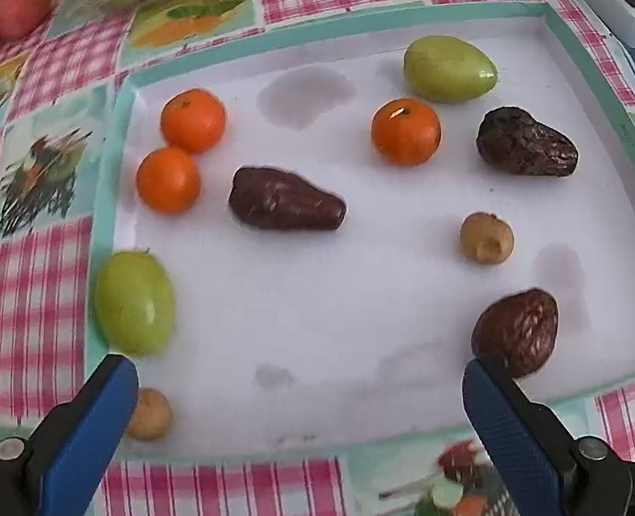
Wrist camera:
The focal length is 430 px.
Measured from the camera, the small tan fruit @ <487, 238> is 6.6 inches away.
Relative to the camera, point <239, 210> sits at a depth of 7.2 inches.
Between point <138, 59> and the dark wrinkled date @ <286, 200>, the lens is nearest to the dark wrinkled date @ <286, 200>.
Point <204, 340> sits 7.3 inches from the camera.
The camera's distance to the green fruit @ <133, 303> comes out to 6.5 inches.
